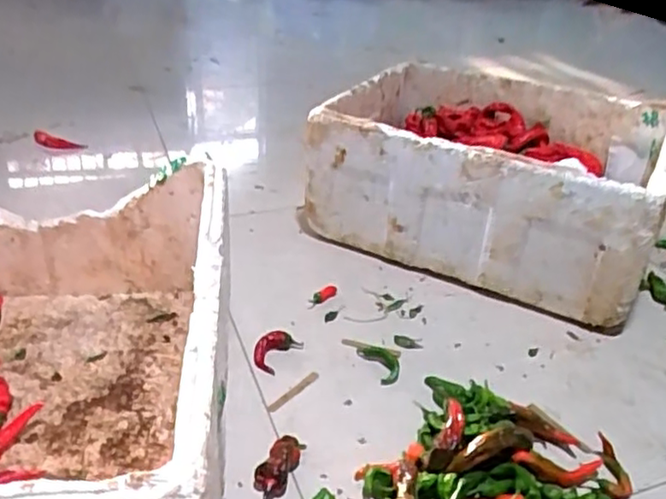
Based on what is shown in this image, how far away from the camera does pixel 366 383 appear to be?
941 millimetres

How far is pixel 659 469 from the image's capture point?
2.826 feet

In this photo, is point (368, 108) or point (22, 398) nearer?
point (22, 398)

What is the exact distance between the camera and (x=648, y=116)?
1403 mm

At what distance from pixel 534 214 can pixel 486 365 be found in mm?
258

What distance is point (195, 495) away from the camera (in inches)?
19.10

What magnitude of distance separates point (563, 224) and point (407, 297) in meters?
0.286

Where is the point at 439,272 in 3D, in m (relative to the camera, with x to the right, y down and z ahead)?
(0.194, 0.043, 1.188)

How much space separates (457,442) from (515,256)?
0.413m

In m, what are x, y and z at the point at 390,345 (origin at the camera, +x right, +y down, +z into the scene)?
(0.090, 0.152, 1.023)

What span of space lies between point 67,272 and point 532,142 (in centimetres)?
103.5

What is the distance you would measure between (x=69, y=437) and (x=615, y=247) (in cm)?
84.7

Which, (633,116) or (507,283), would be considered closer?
(507,283)

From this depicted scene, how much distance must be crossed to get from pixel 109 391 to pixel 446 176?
25.62 inches

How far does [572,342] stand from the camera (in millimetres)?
1072

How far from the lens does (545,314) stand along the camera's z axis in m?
1.118

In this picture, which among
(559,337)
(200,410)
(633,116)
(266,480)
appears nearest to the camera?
(200,410)

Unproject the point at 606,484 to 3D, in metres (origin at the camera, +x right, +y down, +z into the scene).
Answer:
(0.340, 0.293, 0.810)

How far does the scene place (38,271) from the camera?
0.998 meters

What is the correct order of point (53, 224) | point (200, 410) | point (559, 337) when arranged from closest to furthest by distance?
point (200, 410), point (53, 224), point (559, 337)

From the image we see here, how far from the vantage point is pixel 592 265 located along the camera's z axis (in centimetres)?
106.7

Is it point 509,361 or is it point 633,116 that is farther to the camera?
point 633,116

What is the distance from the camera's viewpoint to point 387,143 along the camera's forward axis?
1.146m
